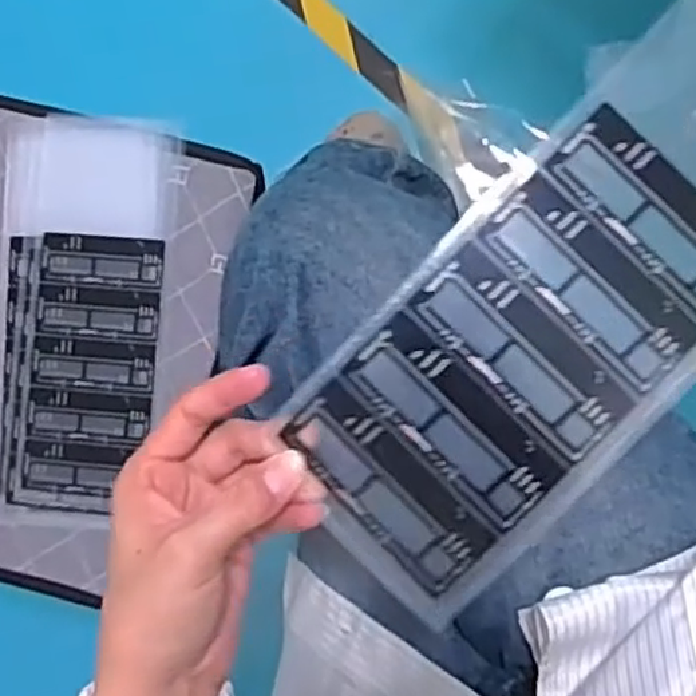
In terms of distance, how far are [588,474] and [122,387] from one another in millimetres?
377

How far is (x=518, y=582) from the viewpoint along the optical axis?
0.468 meters

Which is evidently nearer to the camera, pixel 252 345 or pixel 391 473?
pixel 391 473

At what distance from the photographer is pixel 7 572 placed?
0.647 m

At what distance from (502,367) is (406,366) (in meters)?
0.036

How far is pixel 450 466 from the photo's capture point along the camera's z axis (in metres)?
0.348

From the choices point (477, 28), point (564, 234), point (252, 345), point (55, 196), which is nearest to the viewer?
point (564, 234)

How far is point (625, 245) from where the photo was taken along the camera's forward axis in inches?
13.45

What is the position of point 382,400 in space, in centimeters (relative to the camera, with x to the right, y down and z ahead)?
(1.3, 2.0, 34.8)

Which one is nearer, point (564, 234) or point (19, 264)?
point (564, 234)

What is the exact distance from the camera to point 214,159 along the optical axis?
2.061 ft

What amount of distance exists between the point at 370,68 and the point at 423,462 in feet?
2.640

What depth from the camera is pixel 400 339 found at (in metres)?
0.346

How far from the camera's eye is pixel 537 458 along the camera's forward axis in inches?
13.57

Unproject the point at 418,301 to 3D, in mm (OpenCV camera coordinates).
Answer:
(26, -17, 344)

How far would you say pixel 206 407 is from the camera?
14.39 inches

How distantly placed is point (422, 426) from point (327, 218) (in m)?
0.158

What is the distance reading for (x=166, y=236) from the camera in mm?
630

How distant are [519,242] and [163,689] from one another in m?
0.216

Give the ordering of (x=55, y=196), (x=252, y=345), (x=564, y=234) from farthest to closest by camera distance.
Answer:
(x=55, y=196), (x=252, y=345), (x=564, y=234)

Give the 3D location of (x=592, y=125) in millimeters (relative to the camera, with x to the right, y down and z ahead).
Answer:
(91, -83, 339)

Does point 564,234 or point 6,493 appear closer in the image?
point 564,234

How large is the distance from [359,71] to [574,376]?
31.44 inches
